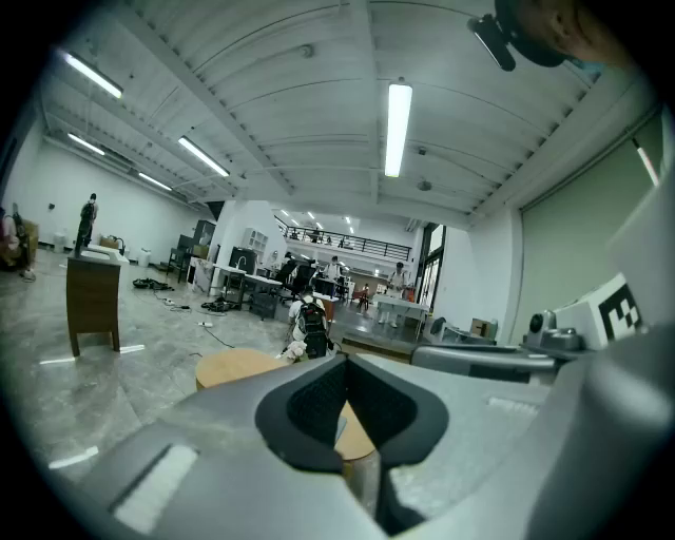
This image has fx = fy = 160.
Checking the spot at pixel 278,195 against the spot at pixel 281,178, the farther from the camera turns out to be the spot at pixel 278,195.
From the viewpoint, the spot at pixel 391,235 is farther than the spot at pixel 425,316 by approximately 2.75 m.
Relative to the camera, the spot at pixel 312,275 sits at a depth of 3.68 m.
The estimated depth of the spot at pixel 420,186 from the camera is 1.70 m.
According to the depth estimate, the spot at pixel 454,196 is 2.04 m from the camera.
